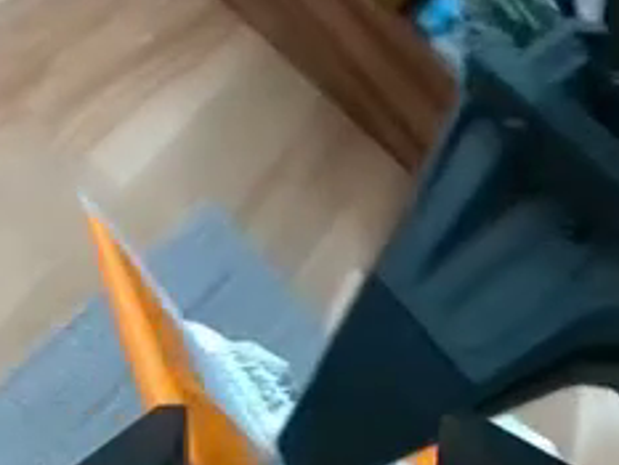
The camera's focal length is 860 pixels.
[request] For this image, determine the depth of the spot at (67, 104).
[reply] Estimated at 300 mm.
[request] i need the depth for the spot at (22, 370)
[reply] Roughly 235 mm.
[request] How much greater is the camera distance to the spot at (282, 285) than to the spot at (596, 136)?
[reply] The spot at (282, 285) is 181 mm farther back.
[request] I'm wondering how far the spot at (282, 285) is from the spot at (402, 365).
[reply] Roughly 169 mm.
[request] Is the spot at (341, 344) further back in the scene than the spot at (290, 30)?
[reply] No
